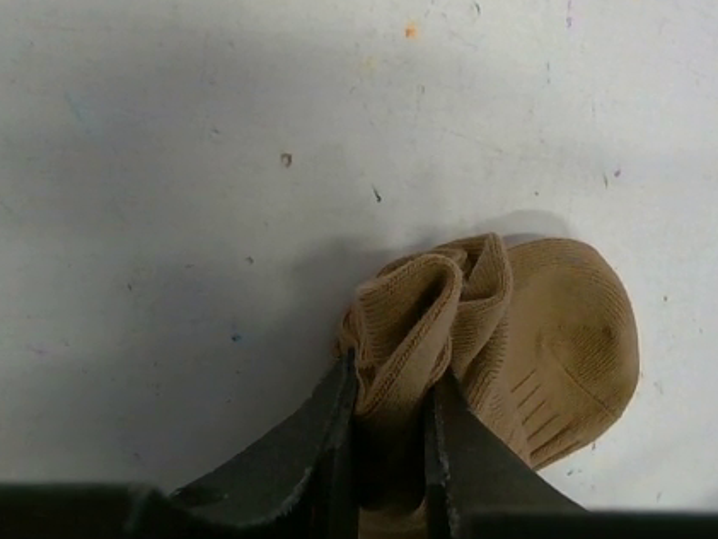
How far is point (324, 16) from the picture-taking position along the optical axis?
0.14 metres

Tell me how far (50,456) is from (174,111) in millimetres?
70

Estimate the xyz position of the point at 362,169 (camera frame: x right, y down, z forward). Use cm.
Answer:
(0.1, -2.3, 15.9)

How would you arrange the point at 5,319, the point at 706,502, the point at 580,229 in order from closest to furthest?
the point at 5,319 < the point at 580,229 < the point at 706,502

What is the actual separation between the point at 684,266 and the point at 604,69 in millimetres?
100

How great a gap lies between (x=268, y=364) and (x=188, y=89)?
6.2 cm

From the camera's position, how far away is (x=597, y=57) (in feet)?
0.65

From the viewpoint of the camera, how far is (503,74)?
0.18 metres

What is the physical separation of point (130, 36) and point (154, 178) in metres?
0.03

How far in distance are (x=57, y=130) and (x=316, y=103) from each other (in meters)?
0.05

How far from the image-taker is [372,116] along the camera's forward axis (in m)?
0.16

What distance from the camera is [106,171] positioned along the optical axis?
4.99 inches

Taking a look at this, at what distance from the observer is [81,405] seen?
133mm

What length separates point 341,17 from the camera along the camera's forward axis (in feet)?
0.48

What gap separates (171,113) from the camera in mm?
131

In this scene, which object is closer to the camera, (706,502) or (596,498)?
(596,498)

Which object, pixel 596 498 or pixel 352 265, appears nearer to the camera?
pixel 352 265

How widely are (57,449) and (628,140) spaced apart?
0.19 meters

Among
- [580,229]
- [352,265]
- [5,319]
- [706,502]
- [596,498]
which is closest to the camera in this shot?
[5,319]

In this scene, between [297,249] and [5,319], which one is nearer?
[5,319]

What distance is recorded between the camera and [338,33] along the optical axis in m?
0.15

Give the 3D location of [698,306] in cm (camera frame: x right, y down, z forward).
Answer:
(14.5, 1.5, 27.2)

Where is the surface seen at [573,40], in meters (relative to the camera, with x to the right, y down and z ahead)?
(0.062, -0.067, 0.190)
